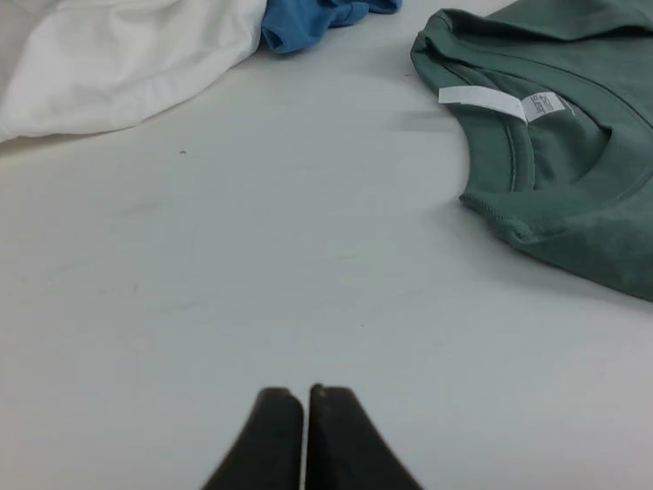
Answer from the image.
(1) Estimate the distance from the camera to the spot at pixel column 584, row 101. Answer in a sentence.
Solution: The scene depth at the spot at pixel column 584, row 101 is 0.410 m.
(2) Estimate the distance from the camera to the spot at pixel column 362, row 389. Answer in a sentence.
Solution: The scene depth at the spot at pixel column 362, row 389 is 0.288 m.
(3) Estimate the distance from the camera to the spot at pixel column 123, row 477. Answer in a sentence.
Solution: The scene depth at the spot at pixel column 123, row 477 is 0.263 m.
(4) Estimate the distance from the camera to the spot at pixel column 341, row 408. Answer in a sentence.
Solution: The scene depth at the spot at pixel column 341, row 408 is 0.107 m.
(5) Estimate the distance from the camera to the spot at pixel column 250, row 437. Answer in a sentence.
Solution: The scene depth at the spot at pixel column 250, row 437 is 0.096 m.
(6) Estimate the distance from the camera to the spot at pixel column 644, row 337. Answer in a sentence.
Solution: The scene depth at the spot at pixel column 644, row 337 is 0.304 m.
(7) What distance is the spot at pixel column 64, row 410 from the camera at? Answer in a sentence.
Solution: The range from the camera to the spot at pixel column 64, row 410 is 0.285 m.
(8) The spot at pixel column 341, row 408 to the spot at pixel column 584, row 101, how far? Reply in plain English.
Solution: Straight-line distance, the spot at pixel column 341, row 408 to the spot at pixel column 584, row 101: 0.343 m.
